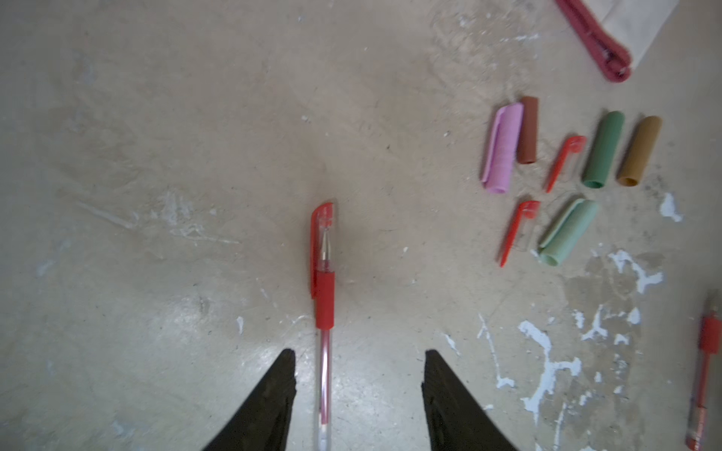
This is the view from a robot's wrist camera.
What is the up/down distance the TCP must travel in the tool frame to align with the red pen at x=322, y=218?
Up by 3 cm
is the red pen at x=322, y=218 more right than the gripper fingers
No
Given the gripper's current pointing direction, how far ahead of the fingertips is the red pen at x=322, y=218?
About 6 cm
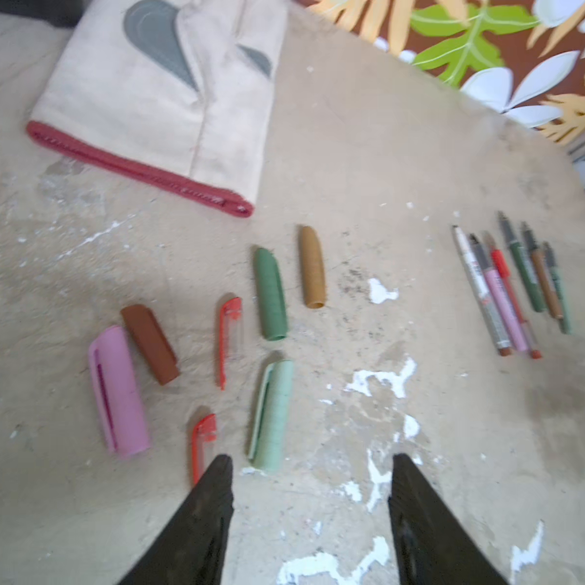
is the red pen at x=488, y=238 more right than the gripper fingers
Yes
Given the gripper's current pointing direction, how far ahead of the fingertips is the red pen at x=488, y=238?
About 30 cm
